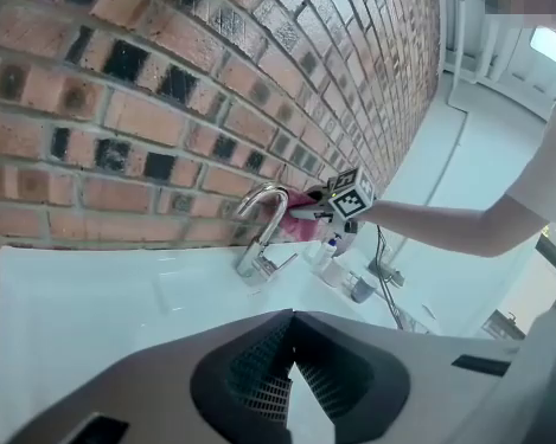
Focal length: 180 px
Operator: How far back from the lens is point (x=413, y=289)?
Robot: 118.1 cm
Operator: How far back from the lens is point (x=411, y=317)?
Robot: 80.3 cm
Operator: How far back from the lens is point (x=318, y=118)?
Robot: 41.3 cm
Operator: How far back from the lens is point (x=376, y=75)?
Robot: 44.3 cm
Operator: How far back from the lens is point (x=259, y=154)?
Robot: 36.8 cm
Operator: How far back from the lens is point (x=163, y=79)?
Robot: 18.3 cm
